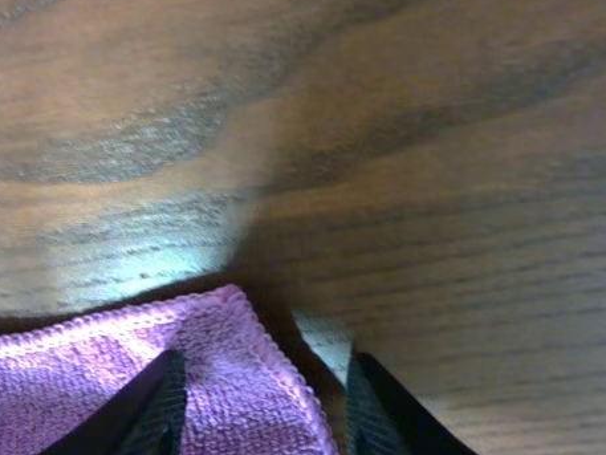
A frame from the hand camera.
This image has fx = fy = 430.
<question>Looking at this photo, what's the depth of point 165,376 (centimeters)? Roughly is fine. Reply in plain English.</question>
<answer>Around 8 cm.</answer>
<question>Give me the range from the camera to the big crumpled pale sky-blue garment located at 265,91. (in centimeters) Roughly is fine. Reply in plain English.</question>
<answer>No big crumpled pale sky-blue garment in view, so I can't say.</answer>
